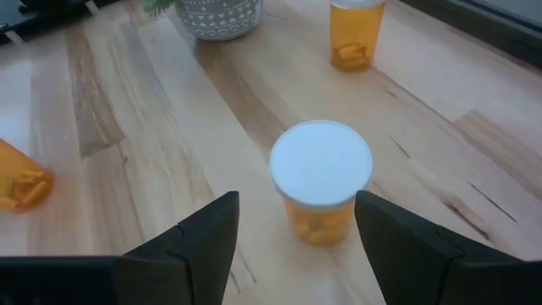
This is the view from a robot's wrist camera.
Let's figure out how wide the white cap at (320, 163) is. 1.7 inches
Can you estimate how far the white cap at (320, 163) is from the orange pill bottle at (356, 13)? 5.7 inches
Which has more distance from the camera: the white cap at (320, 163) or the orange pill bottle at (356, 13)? the orange pill bottle
